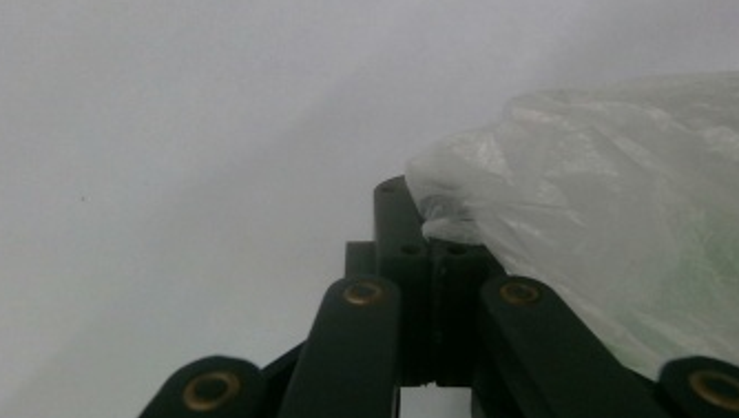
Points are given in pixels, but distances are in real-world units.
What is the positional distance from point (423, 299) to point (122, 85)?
4.47 inches

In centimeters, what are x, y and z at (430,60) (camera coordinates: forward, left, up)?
(14.8, -1.9, 4.6)

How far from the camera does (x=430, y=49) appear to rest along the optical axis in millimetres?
148

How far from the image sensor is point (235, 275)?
5.40 inches

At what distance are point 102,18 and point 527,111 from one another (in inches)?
5.17

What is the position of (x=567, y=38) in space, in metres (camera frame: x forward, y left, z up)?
(0.152, -0.064, 0.055)

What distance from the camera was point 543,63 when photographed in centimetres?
15.0

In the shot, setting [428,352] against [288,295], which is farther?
[288,295]

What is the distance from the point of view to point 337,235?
0.14 m

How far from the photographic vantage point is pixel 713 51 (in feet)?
0.51

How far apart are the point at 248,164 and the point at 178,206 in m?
0.02

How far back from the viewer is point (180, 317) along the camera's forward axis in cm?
13.5

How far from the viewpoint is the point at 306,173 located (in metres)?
0.14

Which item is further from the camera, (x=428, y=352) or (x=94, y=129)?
(x=94, y=129)

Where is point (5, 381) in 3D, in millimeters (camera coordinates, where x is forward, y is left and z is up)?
(131, 98, -47)

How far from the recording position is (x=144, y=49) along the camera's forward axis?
0.465 feet

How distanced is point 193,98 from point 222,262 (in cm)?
4.9

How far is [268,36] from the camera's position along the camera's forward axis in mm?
145

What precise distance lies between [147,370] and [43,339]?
30 mm

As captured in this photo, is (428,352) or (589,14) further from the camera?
(589,14)

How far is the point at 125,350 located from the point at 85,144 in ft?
0.20
